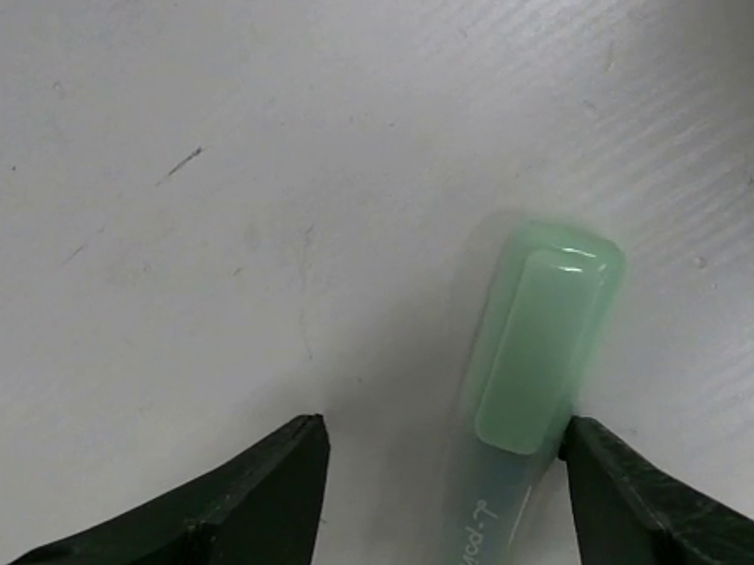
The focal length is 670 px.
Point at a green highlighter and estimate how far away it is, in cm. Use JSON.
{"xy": [559, 273], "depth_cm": 13.8}
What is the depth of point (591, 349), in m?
0.14
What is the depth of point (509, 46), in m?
0.13
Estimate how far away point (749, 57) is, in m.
0.12
